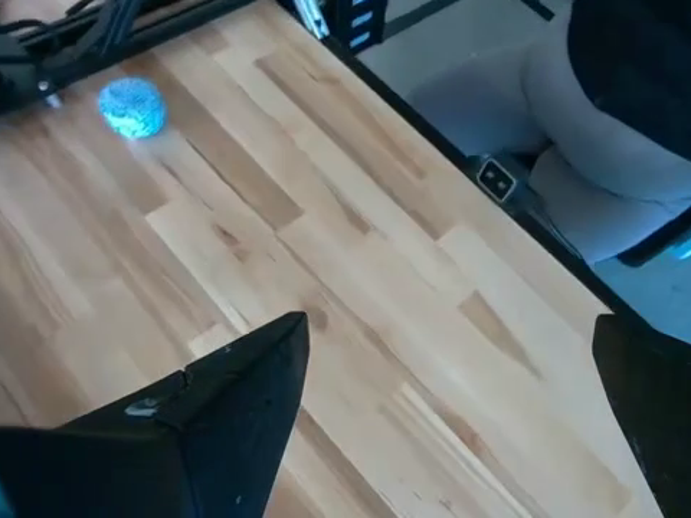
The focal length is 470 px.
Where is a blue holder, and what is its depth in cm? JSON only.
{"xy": [131, 105], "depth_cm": 49.8}
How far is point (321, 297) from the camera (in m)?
0.49
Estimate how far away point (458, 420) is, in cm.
45.7
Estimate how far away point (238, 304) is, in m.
0.47
